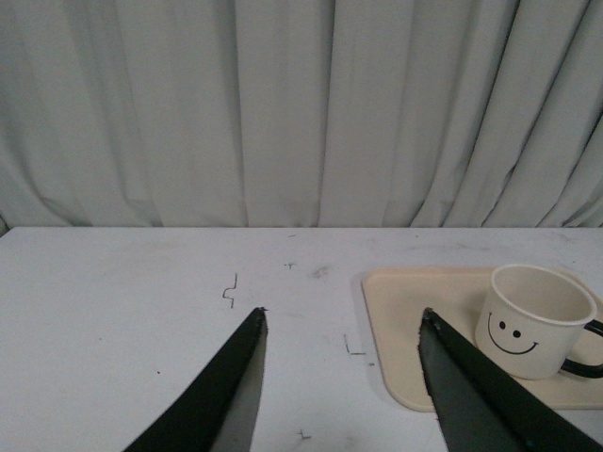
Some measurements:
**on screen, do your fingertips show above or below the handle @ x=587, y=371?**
above

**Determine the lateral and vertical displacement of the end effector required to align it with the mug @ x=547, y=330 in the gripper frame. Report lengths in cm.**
right: 21.4 cm and down: 17.5 cm

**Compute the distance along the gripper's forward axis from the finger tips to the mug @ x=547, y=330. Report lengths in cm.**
16.9 cm

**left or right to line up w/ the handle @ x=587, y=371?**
right

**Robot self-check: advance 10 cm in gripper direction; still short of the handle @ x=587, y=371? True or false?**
true

